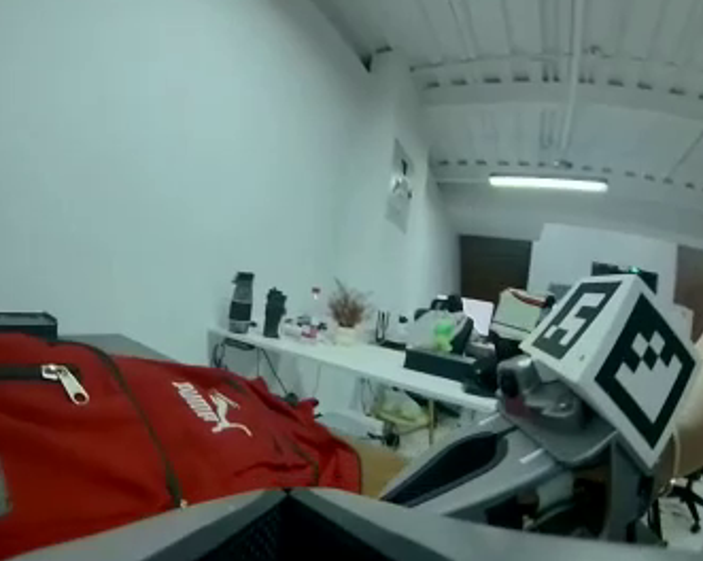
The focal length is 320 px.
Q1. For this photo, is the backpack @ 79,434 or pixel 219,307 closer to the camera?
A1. It looks like the backpack @ 79,434 is nearer.

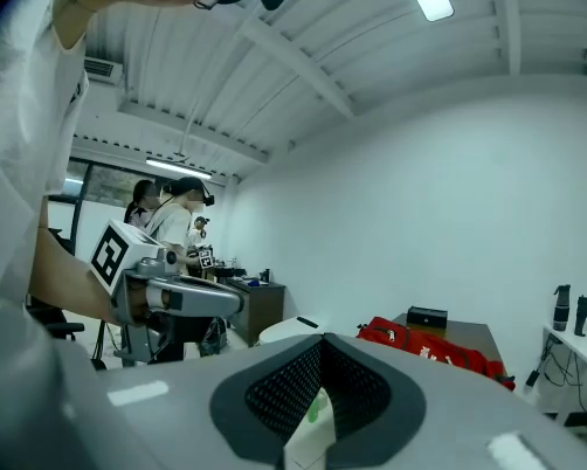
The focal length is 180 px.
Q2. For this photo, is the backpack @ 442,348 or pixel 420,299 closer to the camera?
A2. It looks like the backpack @ 442,348 is nearer.

